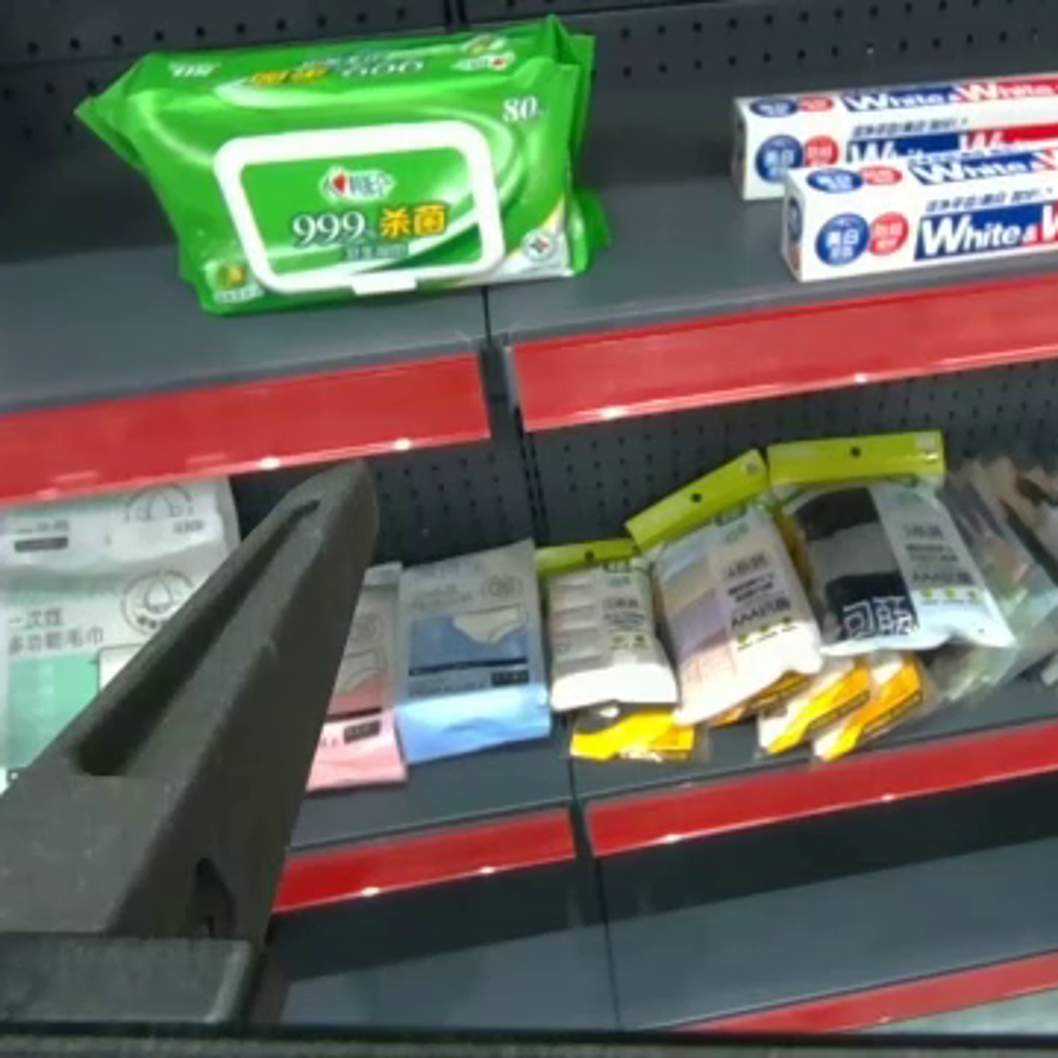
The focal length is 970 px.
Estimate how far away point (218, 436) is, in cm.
43.2
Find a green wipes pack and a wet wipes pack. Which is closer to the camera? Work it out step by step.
Green wipes pack: pixel (357, 166), depth ≈ 41.2 cm
Wet wipes pack: pixel (474, 686), depth ≈ 74.2 cm
Depths: 41.2 < 74.2
Closer: green wipes pack
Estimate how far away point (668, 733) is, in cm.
74.5
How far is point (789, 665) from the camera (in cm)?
71.1
